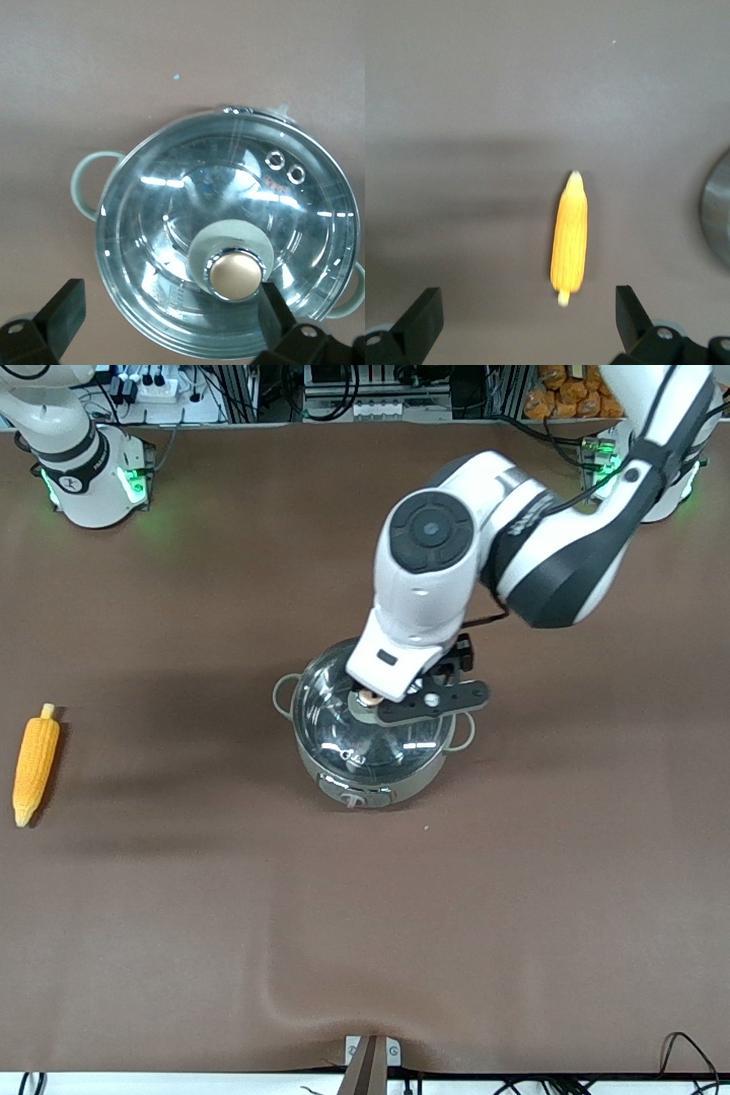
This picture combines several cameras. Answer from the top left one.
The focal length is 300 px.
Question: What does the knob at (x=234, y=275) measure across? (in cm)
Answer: approx. 3.7cm

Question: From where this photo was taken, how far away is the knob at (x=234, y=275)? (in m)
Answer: approx. 0.210m

